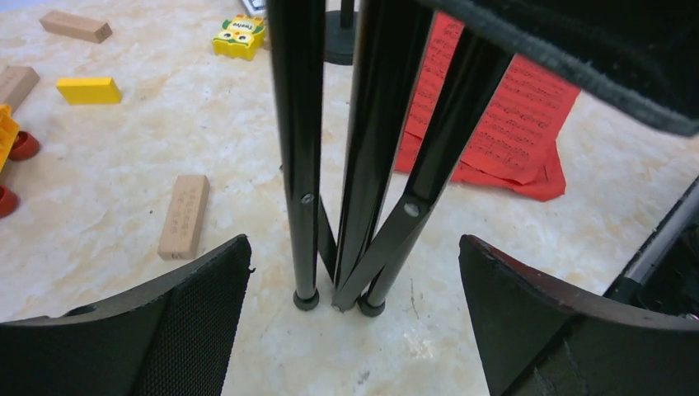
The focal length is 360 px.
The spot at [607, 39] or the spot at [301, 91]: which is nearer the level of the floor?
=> The spot at [301, 91]
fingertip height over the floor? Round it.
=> 5 inches
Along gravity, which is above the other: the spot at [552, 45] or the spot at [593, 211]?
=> The spot at [552, 45]
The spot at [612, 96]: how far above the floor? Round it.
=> 9 inches
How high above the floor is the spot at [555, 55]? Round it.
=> 9 inches
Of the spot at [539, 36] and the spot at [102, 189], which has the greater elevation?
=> The spot at [539, 36]
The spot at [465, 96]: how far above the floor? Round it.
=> 8 inches
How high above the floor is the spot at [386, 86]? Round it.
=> 8 inches
